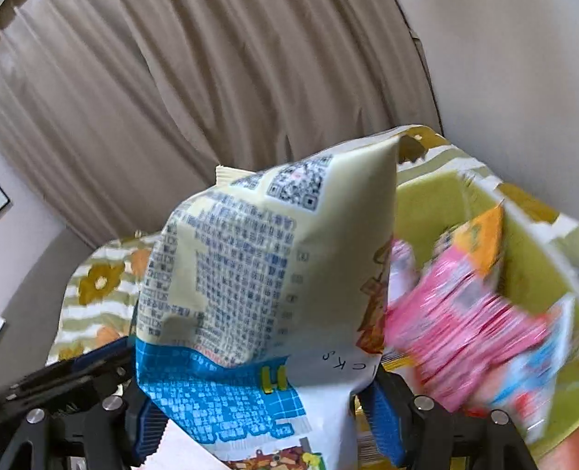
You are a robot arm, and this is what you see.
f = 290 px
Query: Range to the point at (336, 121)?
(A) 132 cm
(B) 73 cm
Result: A
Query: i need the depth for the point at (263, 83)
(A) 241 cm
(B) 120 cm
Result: B
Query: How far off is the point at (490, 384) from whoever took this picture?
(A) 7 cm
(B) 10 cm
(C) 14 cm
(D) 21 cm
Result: C
